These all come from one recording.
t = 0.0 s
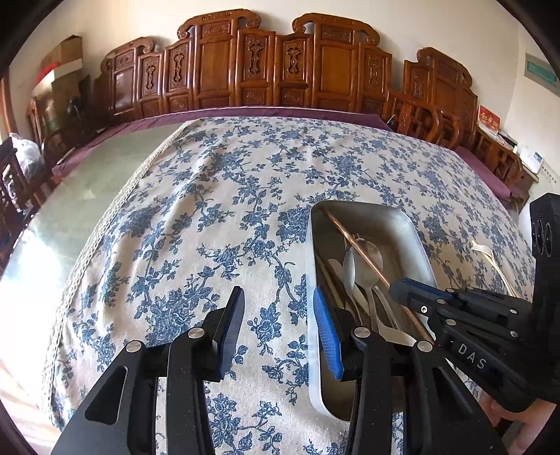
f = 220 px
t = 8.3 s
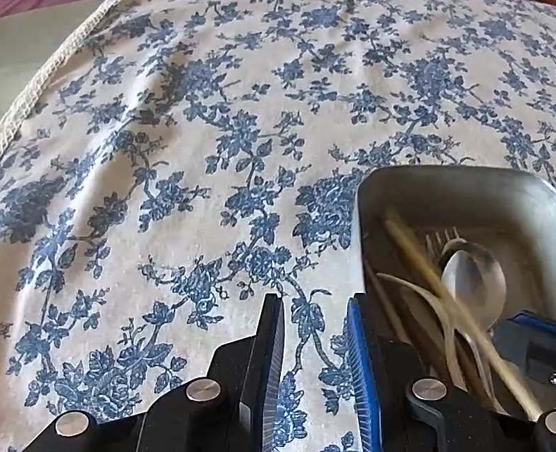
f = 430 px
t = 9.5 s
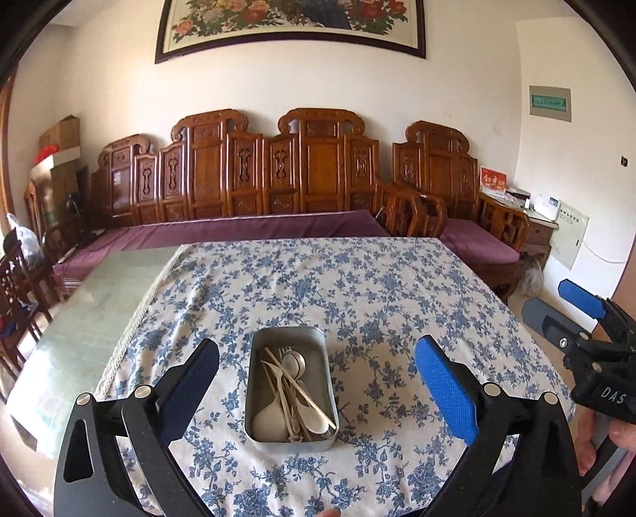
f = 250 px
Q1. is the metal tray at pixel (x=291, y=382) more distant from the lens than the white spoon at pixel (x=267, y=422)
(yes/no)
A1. Yes

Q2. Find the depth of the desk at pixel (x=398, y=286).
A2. ~0.623 meters

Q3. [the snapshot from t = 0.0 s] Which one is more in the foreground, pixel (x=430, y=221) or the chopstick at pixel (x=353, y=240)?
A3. The chopstick at pixel (x=353, y=240)

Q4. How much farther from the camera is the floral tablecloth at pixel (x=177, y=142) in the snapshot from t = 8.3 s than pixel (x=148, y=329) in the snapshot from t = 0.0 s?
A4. 0.159 meters

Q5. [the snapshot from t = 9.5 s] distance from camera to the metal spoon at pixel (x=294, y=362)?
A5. ~0.387 meters

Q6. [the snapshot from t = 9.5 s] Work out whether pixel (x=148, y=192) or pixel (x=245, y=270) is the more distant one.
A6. Pixel (x=148, y=192)

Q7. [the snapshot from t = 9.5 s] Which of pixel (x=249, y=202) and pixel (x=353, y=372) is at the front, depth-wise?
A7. Pixel (x=353, y=372)

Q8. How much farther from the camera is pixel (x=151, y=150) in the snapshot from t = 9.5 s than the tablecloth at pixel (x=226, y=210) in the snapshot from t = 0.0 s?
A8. 0.926 meters

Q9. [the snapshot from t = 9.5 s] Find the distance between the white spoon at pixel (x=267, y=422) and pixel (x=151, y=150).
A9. ~1.732 meters

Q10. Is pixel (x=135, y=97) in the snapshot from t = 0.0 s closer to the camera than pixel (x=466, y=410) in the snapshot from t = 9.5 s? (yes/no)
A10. No

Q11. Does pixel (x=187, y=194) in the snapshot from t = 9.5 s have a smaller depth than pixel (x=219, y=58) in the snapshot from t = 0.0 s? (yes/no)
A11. No

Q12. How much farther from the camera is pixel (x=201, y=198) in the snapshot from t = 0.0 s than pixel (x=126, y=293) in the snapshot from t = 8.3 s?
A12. 0.063 meters

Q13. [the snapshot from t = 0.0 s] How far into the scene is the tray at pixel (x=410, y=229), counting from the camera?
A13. ~0.213 meters

